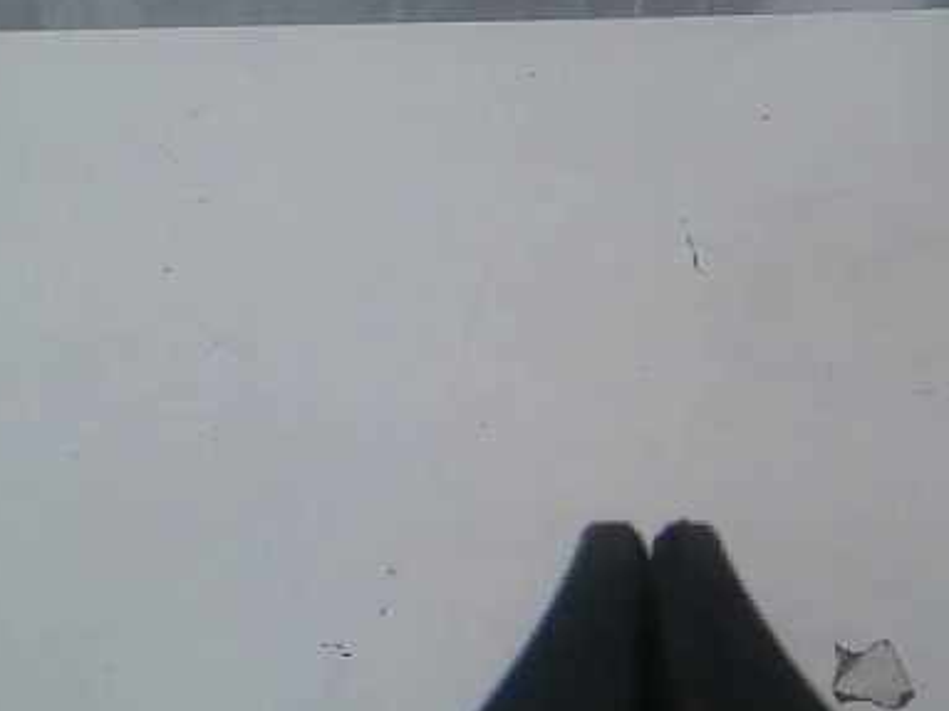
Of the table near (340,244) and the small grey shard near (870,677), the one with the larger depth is the table.
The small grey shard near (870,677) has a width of 19 mm.
